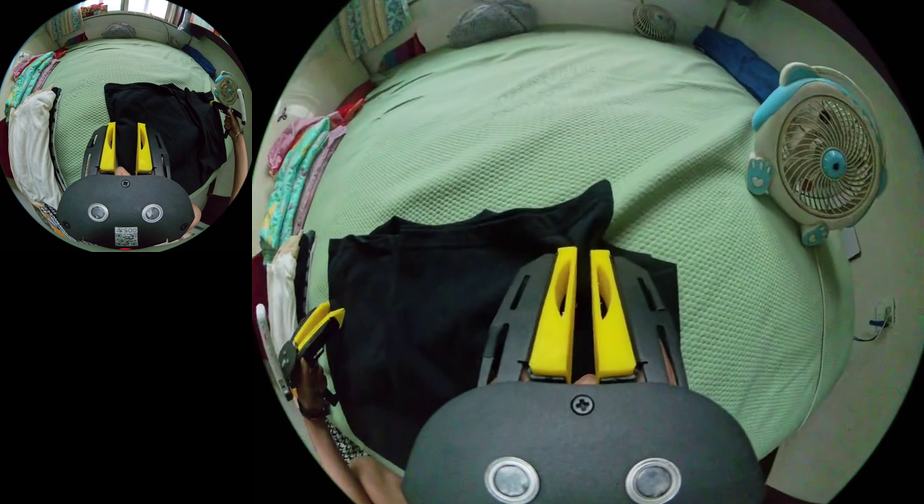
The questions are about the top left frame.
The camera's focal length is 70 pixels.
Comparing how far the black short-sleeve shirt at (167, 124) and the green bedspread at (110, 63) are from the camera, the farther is the green bedspread.
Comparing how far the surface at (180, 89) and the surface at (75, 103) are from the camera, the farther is the surface at (180, 89).
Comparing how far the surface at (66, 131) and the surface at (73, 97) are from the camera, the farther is the surface at (73, 97).
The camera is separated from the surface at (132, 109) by 167 mm.
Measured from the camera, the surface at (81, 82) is 182 mm away.
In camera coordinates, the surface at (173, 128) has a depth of 160 mm.
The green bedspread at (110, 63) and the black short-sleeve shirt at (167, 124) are 303 mm apart.
